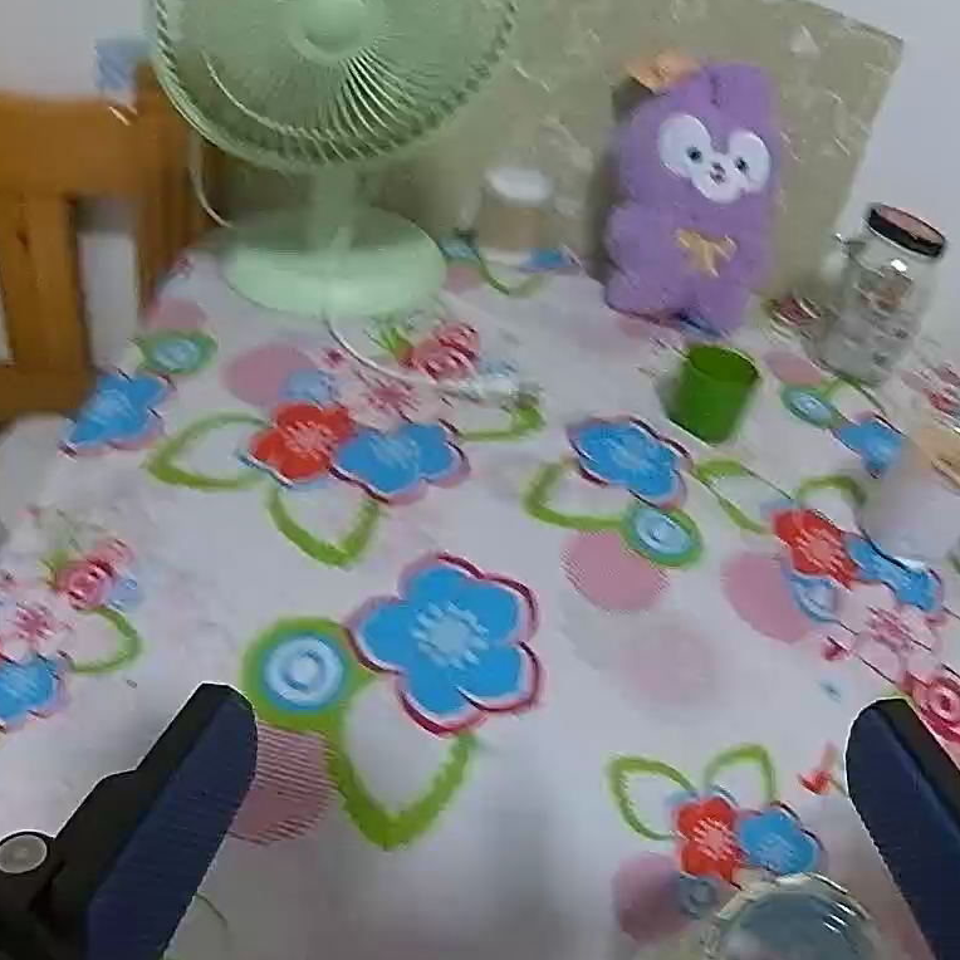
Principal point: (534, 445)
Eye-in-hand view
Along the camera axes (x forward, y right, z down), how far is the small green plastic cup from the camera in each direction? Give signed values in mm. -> (501, 113, -68)
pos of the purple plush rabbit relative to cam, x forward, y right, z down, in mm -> (550, 115, -254)
